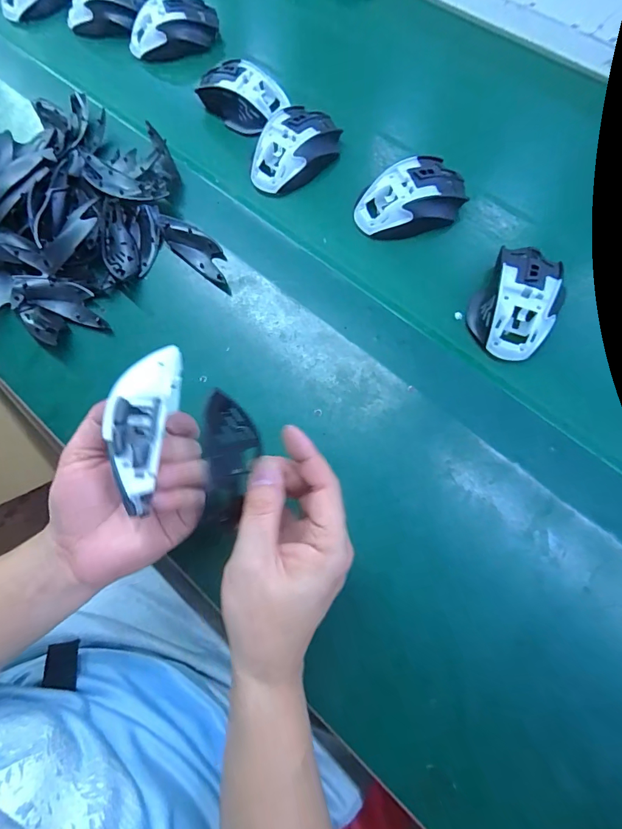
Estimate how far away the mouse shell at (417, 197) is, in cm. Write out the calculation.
Endpoints: (352, 214), (464, 184)
True size ≈ 12.0 cm
Size in the image = sqrt((464 - 352)^2 + (214 - 184)^2) = 116 px
Focal length ≈ 400 px
Distance = focal length * true size / size in the image = 400 * 12.0 / 116 = 41.4 cm
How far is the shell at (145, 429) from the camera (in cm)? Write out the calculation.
Endpoints: (175, 345), (127, 512)
True size ≈ 11.1 cm
Size in the image = sqrt((175 - 127)^2 + (512 - 345)^2) = 174 px
Distance = focal length * true size / size in the image = 400 * 11.1 / 174 = 25.5 cm
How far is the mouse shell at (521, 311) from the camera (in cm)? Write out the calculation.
Endpoints: (541, 253), (487, 354)
True size ≈ 10.7 cm
Size in the image = sqrt((541 - 487)^2 + (354 - 253)^2) = 115 px
Distance = focal length * true size / size in the image = 400 * 10.7 / 115 = 37.2 cm
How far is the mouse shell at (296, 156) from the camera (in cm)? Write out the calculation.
Endpoints: (253, 152), (339, 152)
True size ≈ 9.3 cm
Size in the image = 339 - 253 = 86 px
Distance = focal length * true size / size in the image = 400 * 9.3 / 86 = 43.3 cm
